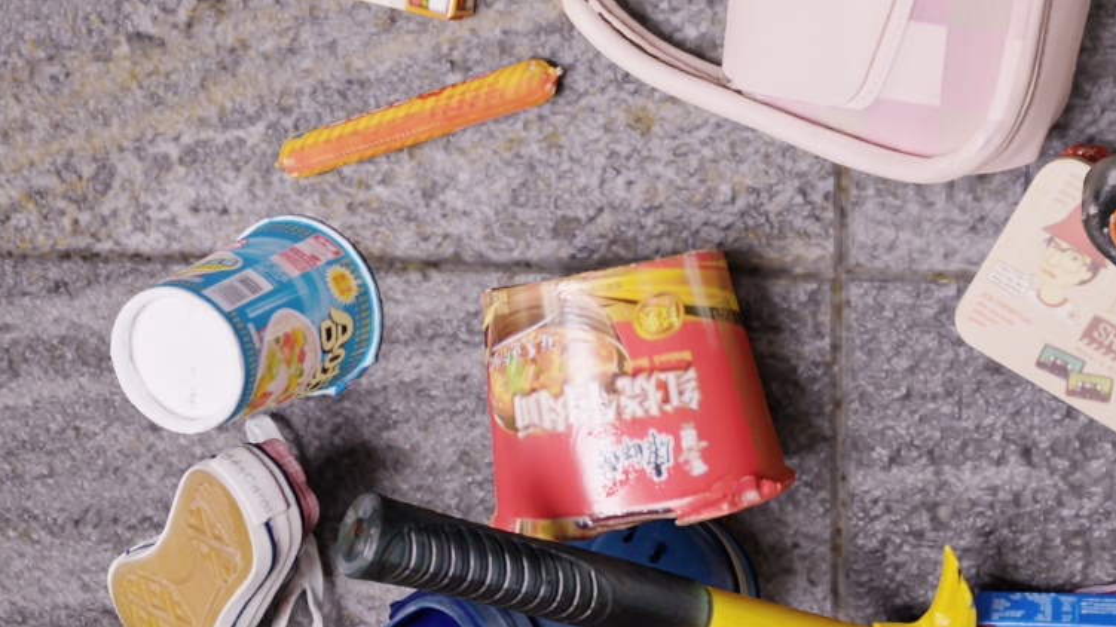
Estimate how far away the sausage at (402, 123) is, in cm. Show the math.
Edges: (278, 165), (562, 72)
True size ≈ 14.3 cm
Size in the image = √((562 - 278)² + (165 - 72)²) = 299 px
Focal length ≈ 1360 px
Distance = focal length · true size / size in the image = 1360 · 14.3 / 299 = 65.0 cm
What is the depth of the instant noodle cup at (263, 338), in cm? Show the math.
Edges: (130, 401), (366, 261)
True size ≈ 13.4 cm
Size in the image = √((366 - 130)² + (401 - 261)²) = 274 px
Distance = focal length · true size / size in the image = 1360 · 13.4 / 274 = 66.5 cm
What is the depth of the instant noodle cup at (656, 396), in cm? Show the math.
Edges: (492, 523), (790, 468)
True size ≈ 13.4 cm
Size in the image = √((790 - 492)² + (523 - 468)²) = 303 px
Distance = focal length · true size / size in the image = 1360 · 13.4 / 303 = 60.1 cm
